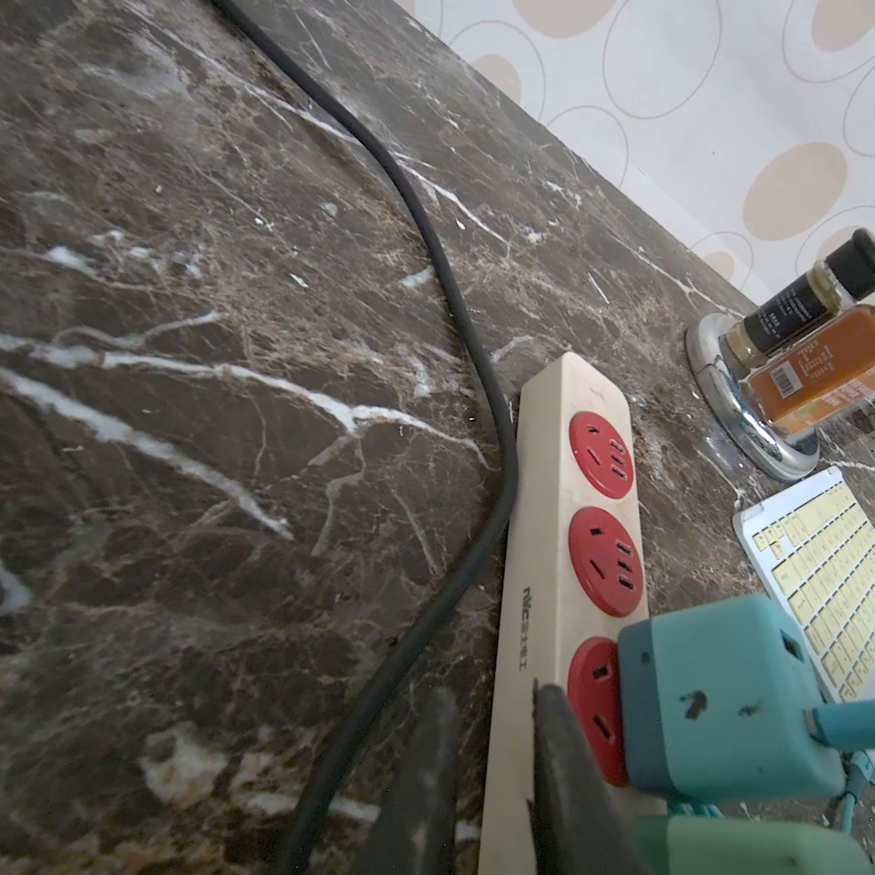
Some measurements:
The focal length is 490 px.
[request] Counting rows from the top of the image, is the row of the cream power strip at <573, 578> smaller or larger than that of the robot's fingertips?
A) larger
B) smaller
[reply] B
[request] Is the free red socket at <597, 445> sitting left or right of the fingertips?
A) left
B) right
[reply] B
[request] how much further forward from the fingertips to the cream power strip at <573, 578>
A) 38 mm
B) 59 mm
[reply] B
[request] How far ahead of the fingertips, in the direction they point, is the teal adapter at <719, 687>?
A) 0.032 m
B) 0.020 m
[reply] B
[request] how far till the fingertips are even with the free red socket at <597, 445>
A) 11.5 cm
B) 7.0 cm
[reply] A
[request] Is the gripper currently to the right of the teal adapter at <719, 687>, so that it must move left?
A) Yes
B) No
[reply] B
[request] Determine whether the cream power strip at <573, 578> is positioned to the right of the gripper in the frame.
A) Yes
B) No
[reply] A
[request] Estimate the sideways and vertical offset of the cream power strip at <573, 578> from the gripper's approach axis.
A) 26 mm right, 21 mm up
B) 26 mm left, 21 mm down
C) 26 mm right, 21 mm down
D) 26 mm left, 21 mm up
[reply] C
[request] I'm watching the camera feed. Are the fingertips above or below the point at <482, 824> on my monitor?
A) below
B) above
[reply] B
